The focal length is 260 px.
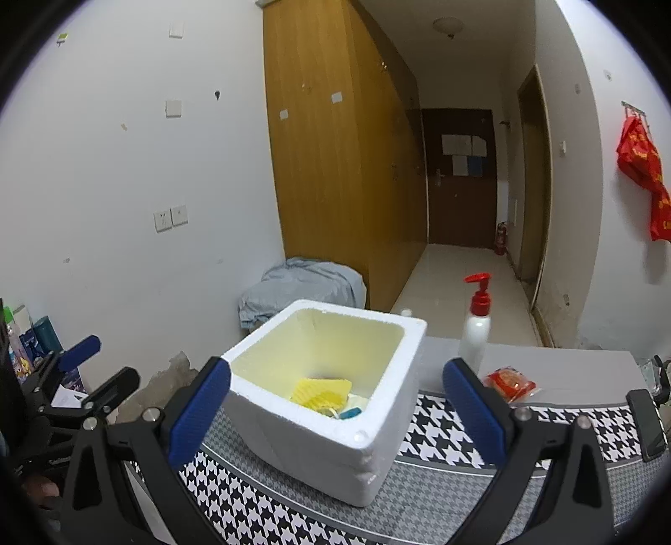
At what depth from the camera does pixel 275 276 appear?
155.3 centimetres

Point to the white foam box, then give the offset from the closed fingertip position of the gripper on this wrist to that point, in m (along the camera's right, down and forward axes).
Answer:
(319, 436), offset (-0.013, 0.072, 0.032)

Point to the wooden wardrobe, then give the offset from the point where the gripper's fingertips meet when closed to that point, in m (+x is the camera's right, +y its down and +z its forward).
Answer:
(331, 168), offset (-0.024, -0.689, 1.202)

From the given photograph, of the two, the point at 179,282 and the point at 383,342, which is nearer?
the point at 383,342

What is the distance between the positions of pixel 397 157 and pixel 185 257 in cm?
176.6

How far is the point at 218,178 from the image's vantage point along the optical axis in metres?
1.15

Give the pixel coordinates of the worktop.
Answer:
(440, 499)

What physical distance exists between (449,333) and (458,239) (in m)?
2.27

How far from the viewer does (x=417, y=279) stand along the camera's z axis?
8.483ft

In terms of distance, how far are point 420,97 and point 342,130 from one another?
9.019ft

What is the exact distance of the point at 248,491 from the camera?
0.23 meters

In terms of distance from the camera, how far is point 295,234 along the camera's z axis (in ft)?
5.36

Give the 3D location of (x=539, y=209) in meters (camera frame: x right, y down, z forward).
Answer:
(2.034, -0.762, 1.894)

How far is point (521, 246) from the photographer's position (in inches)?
87.46

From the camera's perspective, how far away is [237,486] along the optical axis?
0.24 m

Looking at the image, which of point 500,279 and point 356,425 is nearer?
point 356,425

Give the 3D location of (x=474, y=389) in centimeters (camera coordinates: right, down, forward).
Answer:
(5.3, 4.0, 8.2)

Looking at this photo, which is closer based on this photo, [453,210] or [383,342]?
[383,342]

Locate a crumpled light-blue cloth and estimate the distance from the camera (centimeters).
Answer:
(302, 285), 140.1 centimeters

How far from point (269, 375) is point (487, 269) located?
300.3 centimetres

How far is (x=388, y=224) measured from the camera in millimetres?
1802
